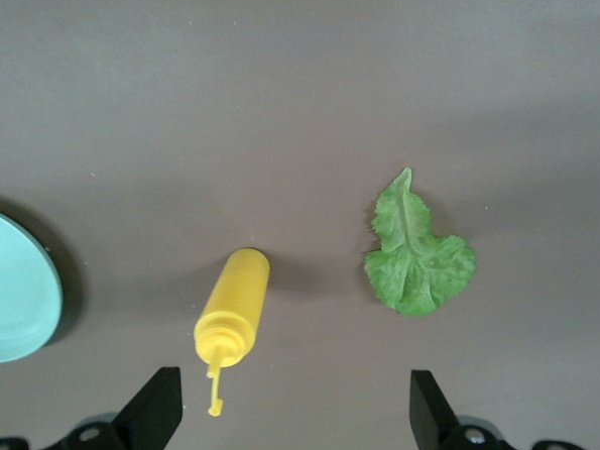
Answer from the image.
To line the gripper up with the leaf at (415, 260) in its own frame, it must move 0.3 cm up.
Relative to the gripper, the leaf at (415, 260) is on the right.
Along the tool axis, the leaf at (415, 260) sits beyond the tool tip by 26.3 cm.
